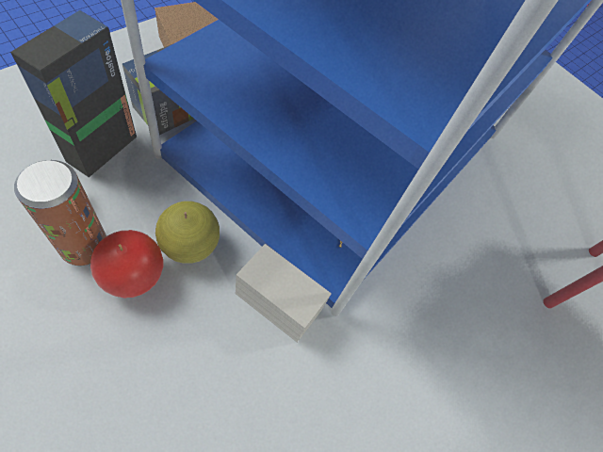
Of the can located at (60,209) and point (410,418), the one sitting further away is point (410,418).
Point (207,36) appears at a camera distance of 19.6 inches.
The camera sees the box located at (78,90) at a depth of 18.6 inches.
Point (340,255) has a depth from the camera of 21.5 inches.
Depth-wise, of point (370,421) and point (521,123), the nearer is point (370,421).
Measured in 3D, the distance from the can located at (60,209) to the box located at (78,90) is 5.6 inches.
